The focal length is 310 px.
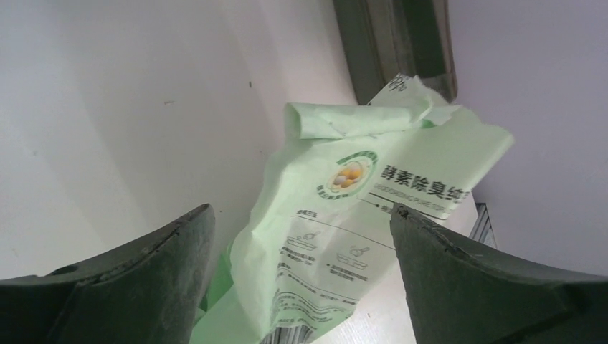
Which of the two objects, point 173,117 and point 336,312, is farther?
point 173,117

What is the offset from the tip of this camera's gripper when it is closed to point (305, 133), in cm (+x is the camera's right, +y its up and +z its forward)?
(0.2, 3.8, 0.9)

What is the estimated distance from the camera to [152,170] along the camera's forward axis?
0.267m

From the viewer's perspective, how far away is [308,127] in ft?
0.514

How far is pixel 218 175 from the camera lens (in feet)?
1.020

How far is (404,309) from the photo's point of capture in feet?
1.729

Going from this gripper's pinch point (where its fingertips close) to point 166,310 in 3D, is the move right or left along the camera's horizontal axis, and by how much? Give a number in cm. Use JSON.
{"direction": "left", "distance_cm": 4.2}

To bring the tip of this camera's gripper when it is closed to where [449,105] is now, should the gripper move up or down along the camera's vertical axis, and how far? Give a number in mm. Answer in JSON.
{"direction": "up", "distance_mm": 69}

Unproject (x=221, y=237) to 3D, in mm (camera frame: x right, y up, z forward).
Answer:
(-83, -64, 306)

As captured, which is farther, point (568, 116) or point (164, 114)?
point (568, 116)

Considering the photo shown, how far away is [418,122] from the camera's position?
22.1cm

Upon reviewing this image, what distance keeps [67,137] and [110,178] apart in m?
0.042

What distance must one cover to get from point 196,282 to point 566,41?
0.835 metres

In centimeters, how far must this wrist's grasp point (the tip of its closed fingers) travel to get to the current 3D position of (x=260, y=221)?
4.4

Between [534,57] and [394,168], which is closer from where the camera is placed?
[394,168]

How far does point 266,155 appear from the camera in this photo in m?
0.357

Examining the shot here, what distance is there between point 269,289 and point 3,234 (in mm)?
179

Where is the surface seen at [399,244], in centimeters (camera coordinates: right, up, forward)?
(4.1, -3.1, 13.6)

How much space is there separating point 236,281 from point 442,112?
0.190 m

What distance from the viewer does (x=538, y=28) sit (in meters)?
0.647

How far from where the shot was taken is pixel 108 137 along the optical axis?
247mm

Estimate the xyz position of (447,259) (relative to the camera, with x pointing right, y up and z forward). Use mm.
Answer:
(41, -25, 89)

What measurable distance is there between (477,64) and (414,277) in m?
0.791

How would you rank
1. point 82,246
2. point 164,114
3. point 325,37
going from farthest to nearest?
point 325,37
point 164,114
point 82,246

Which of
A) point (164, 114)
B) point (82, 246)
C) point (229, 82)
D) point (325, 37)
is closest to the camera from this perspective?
point (82, 246)

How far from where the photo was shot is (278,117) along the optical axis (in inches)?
14.80

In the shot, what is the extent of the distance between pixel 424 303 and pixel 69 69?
28.6 cm
